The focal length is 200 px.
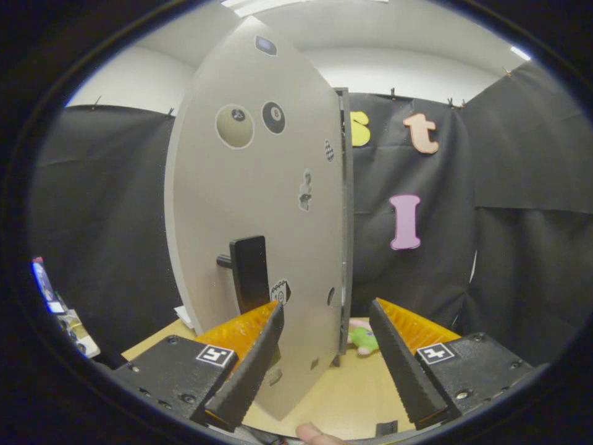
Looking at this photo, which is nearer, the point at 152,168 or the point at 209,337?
the point at 209,337

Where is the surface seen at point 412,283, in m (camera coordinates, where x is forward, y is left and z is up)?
(0.928, -0.630, -0.381)

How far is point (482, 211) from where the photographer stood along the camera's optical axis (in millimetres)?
723

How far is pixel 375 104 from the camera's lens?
88.7 centimetres

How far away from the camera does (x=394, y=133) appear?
2.898 feet

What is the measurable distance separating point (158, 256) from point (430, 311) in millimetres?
1706

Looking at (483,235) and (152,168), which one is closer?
(483,235)

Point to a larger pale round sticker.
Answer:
(234, 127)

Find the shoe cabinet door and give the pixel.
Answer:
(254, 204)

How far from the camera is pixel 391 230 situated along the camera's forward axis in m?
0.937

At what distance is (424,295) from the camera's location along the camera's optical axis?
0.912m

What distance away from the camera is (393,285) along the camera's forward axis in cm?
95.5

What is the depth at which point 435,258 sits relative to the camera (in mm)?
886

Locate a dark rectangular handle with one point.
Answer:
(249, 271)

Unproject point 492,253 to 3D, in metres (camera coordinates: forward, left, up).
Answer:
(0.631, -0.956, -0.162)

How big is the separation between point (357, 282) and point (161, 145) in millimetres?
1541

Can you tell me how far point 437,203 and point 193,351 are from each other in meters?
1.131

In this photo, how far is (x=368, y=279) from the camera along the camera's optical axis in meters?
0.979

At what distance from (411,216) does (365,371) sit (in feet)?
2.729
